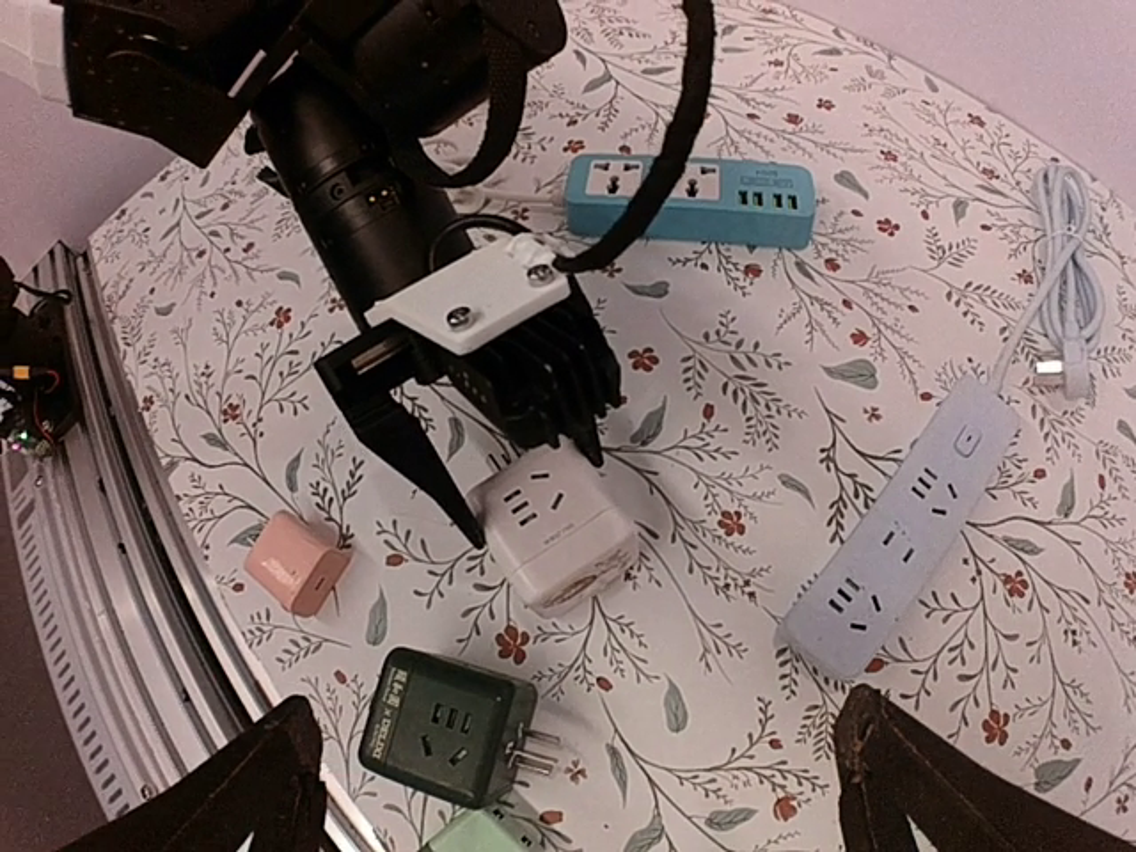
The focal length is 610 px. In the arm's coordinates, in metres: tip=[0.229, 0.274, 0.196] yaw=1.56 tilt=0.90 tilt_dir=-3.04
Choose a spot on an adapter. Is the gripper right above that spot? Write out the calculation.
Adapter: at (448, 735)
Where the gripper would land: (633, 713)
Error right in the picture ≈ -0.069 m
Error up in the picture ≈ -0.009 m
Picture right, in the arm's axes = (cos(yaw), sin(yaw)) = (cos(1.56), sin(1.56)) = (0.011, 1.000)
Picture up, in the arm's axes = (-sin(yaw), cos(yaw)) = (-1.000, 0.011)
Move = error right × picture right + error up × picture up = -0.069 × (0.011, 1.000) + (-0.009) × (-1.000, 0.011) = (0.008, -0.069) m
Goal = tip + move = (0.229, 0.274) + (0.008, -0.069) = (0.237, 0.205) m
Length of the move = √(0.008² + (-0.069)²) = 0.069 m
Lined up (within 0.02 m)? 0.069 ≥ 0.02, so no
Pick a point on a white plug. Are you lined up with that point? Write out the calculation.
White plug: at (561, 542)
Where the gripper would land: (633, 713)
Error right in the picture ≈ -0.023 m
Error up in the picture ≈ 0.070 m
Picture right, in the arm's axes = (cos(yaw), sin(yaw)) = (cos(1.56), sin(1.56)) = (0.011, 1.000)
Picture up, in the arm's axes = (-sin(yaw), cos(yaw)) = (-1.000, 0.011)
Move = error right × picture right + error up × picture up = -0.023 × (0.011, 1.000) + 0.070 × (-1.000, 0.011) = (-0.070, -0.022) m
Goal = tip + move = (0.229, 0.274) + (-0.070, -0.022) = (0.159, 0.252) m
Length of the move = √((-0.070)² + (-0.022)²) = 0.073 m
Lined up (within 0.02 m)? 0.073 ≥ 0.02, so no
